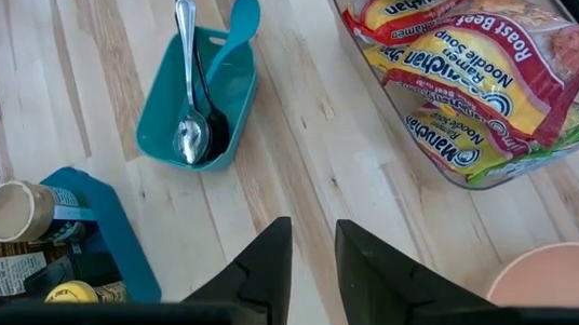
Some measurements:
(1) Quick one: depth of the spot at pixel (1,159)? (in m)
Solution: 0.47 meters.
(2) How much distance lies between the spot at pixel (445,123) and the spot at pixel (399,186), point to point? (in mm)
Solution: 86 millimeters.
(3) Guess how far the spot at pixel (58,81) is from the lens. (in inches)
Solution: 19 inches.
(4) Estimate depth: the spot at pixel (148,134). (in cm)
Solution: 39 centimeters.
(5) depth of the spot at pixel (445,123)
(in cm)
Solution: 33 centimeters.
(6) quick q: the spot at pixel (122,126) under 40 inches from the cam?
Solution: Yes.
